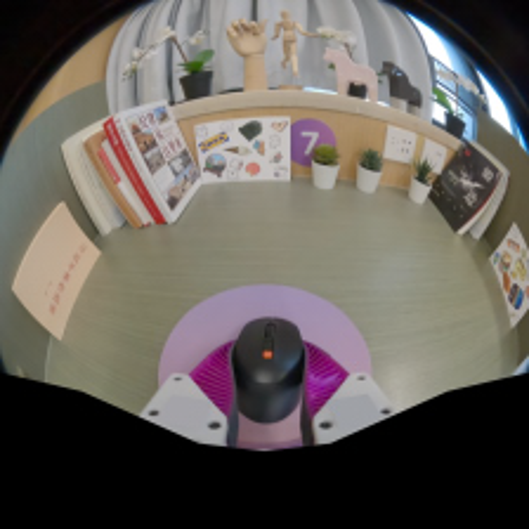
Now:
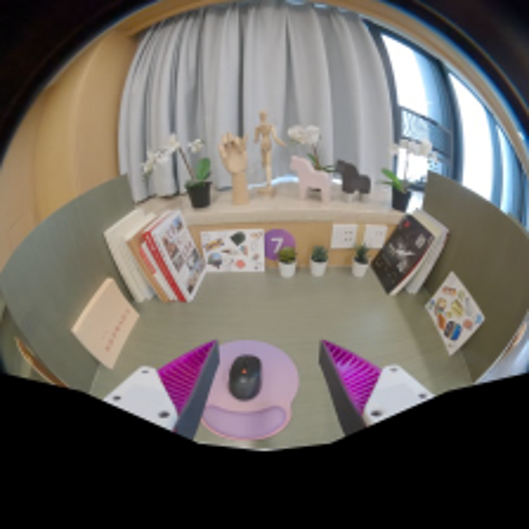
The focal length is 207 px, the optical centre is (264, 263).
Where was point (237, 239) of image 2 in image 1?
[249, 132]
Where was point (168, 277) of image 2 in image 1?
[138, 185]
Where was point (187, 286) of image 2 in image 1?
[168, 199]
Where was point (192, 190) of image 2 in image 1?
[186, 79]
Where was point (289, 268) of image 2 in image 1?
[328, 173]
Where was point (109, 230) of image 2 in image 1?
[69, 140]
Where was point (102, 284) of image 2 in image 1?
[51, 213]
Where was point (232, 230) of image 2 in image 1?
[243, 119]
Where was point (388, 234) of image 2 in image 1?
[447, 159]
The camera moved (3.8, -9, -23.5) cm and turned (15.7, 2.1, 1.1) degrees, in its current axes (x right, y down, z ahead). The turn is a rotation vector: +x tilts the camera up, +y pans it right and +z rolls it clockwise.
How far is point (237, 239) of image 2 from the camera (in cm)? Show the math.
Match in image 1: (249, 132)
Lens distortion: too large to triangulate
Estimated depth ~ 67.5 cm
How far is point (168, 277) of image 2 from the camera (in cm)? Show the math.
Match in image 1: (138, 185)
Lens distortion: too large to triangulate
Estimated depth ~ 55.1 cm
